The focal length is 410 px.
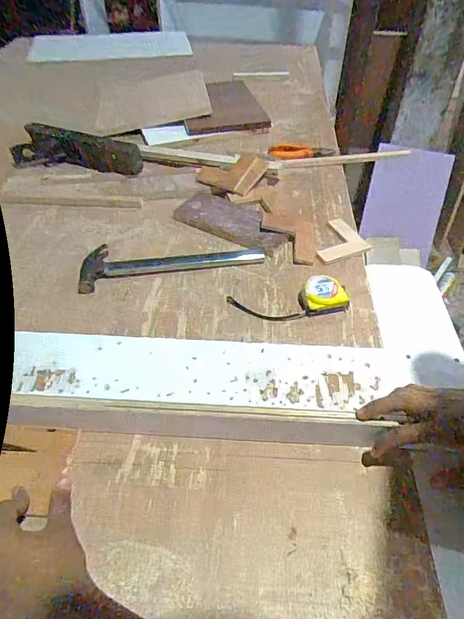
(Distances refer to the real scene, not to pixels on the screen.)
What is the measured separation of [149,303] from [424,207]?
5.316 feet

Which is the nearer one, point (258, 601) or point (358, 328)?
point (258, 601)

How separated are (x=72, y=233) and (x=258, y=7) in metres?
2.237

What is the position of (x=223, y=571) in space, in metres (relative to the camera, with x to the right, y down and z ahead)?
(-0.009, 0.267, 0.415)

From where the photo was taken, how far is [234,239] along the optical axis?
30.53 inches

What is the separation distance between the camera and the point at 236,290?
688mm

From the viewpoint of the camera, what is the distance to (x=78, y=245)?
784 millimetres

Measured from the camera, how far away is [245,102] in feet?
3.947

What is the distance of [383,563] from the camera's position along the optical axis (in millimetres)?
417

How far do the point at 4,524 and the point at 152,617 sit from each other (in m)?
0.174

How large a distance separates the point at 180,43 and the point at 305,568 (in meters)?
2.236

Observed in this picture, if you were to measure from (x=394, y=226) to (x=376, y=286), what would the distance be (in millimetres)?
1290

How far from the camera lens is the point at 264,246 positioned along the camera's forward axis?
761 mm

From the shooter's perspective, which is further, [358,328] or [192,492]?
[358,328]

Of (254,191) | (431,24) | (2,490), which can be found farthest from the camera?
(431,24)

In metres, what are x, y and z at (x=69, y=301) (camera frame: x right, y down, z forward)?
(-0.265, -0.014, 0.671)

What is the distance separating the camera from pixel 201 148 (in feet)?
3.343

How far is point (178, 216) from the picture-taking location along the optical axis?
83.8 centimetres

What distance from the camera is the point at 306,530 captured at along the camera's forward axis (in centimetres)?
44.1

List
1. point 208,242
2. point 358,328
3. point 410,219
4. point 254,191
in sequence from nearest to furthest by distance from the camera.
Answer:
point 358,328 → point 208,242 → point 254,191 → point 410,219

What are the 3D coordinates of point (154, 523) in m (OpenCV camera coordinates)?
(-0.084, 0.234, 0.446)

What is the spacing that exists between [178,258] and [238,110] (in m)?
0.695

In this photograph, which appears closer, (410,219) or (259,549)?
(259,549)
